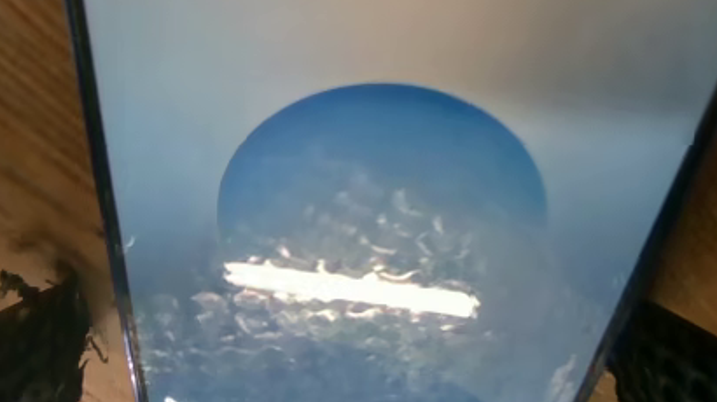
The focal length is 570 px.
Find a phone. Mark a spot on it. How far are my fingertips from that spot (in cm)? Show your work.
Where the fingertips would meet: at (354, 326), depth ≈ 9.5 cm
Phone: at (418, 13), depth ≈ 6.6 cm
Ahead = object depth − fingertip depth = 6.6 − 9.5 = -2.9 cm
Right of the fingertips ≈ 0.8 cm
Down from the fingertips ≈ -4.7 cm
Straight-line distance = √(ahead² + right² + down²) = √((-2.9)² + 0.8² + (-4.7)²) = 5.6 cm
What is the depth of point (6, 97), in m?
0.079
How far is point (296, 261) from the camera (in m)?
0.083
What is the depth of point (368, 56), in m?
0.068
